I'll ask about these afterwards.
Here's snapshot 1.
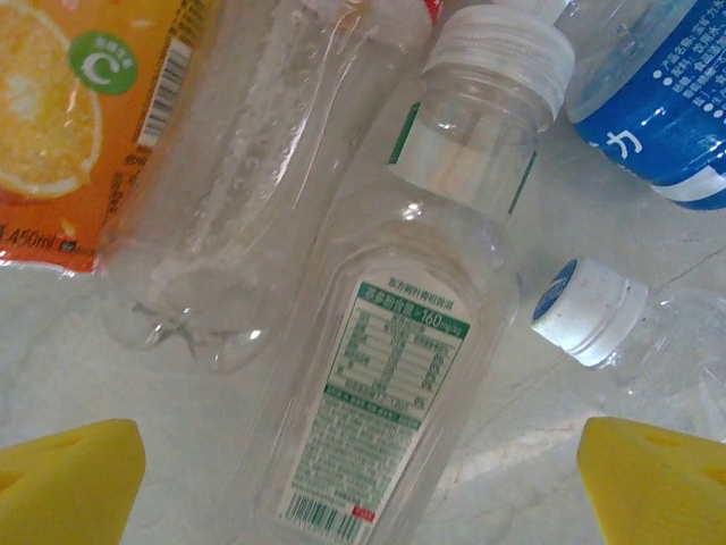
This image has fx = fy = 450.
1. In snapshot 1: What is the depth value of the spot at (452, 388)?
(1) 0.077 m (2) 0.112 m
(2) 0.112 m
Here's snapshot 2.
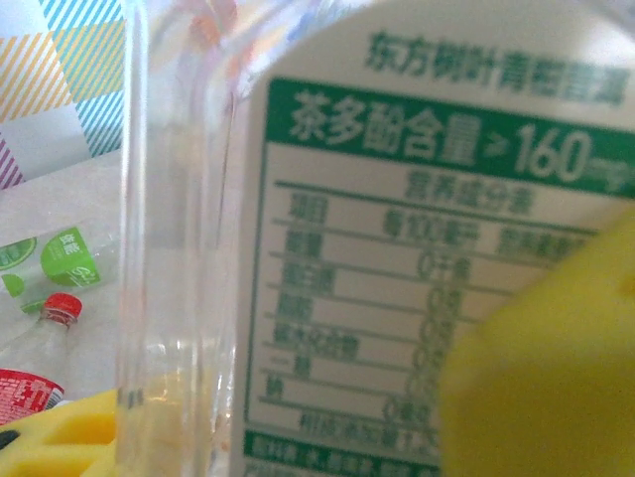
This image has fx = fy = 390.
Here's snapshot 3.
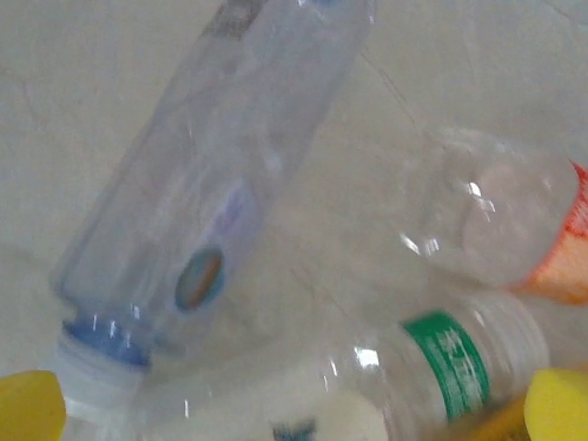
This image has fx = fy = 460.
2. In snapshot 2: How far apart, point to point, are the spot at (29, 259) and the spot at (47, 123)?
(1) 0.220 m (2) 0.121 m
(1) 0.220 m
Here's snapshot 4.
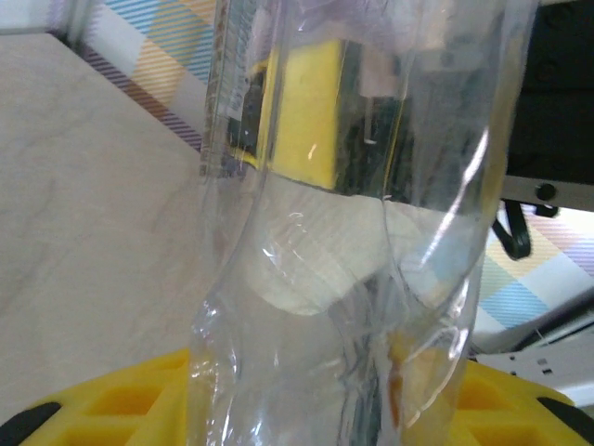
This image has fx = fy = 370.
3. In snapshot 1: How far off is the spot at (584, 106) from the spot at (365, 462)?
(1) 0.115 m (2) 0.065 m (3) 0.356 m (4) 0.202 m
(1) 0.115 m
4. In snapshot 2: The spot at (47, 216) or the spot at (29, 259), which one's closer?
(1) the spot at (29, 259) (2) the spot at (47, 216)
(1) the spot at (29, 259)
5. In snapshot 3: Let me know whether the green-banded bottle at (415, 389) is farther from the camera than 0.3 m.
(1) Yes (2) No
(2) No
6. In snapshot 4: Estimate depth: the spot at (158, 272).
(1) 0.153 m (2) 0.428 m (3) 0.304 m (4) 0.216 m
(2) 0.428 m
